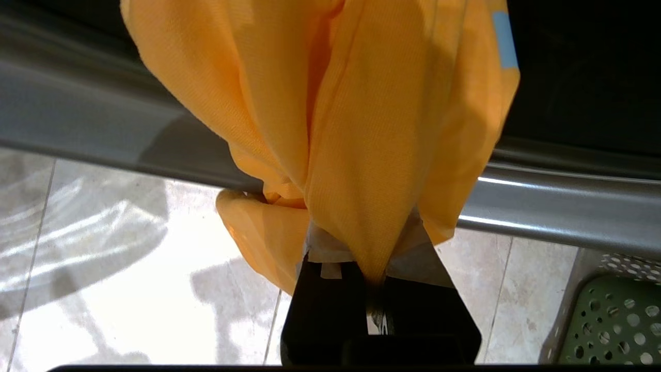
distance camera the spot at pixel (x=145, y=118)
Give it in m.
0.149 m
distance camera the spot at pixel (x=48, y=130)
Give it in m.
0.137 m
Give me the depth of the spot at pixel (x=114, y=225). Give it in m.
0.462 m
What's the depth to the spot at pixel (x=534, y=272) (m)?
0.531 m
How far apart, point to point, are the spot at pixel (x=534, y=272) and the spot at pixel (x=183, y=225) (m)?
0.549 m
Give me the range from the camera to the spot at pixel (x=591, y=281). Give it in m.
0.519 m
